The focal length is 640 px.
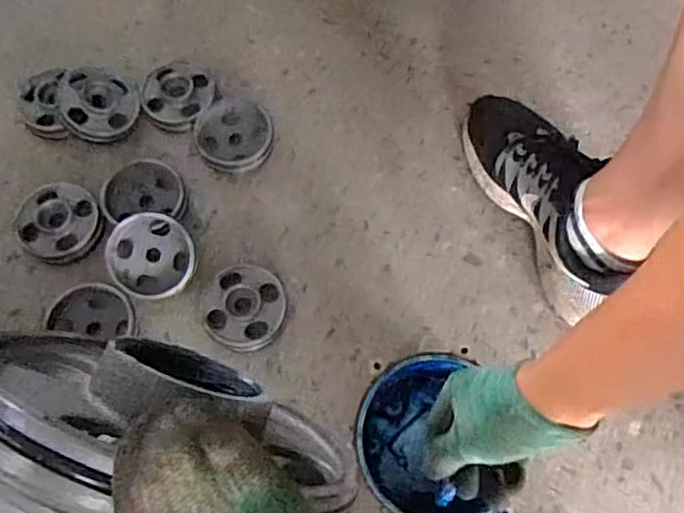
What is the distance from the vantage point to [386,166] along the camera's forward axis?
2.410 ft

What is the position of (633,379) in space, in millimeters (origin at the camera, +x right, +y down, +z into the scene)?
(178, 75, 389)

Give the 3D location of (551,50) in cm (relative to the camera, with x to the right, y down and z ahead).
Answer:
(26.3, -25.8, 79.9)

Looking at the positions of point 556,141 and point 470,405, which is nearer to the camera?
point 470,405

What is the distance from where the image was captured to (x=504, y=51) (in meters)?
0.796

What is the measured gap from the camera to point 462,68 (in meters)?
0.787

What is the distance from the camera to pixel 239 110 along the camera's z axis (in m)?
0.737

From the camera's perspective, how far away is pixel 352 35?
0.798 meters

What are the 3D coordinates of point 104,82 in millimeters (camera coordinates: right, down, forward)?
(-269, -197, 723)

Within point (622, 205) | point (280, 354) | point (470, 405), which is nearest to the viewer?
point (470, 405)

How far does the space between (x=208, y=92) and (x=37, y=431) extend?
26.97 inches

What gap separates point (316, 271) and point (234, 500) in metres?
0.601

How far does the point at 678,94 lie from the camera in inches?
18.63

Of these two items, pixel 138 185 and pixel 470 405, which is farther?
pixel 138 185

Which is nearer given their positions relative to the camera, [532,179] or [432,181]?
[532,179]

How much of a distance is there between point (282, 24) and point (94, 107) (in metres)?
0.252

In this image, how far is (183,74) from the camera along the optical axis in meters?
0.745

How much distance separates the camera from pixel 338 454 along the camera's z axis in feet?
0.524

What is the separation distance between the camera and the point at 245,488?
9.1 cm

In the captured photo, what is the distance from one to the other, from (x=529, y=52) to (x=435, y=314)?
0.366 meters

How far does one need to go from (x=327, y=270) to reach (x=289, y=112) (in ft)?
0.666

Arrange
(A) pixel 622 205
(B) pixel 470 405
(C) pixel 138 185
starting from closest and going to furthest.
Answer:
(B) pixel 470 405 < (A) pixel 622 205 < (C) pixel 138 185

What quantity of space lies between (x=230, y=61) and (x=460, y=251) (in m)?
0.365
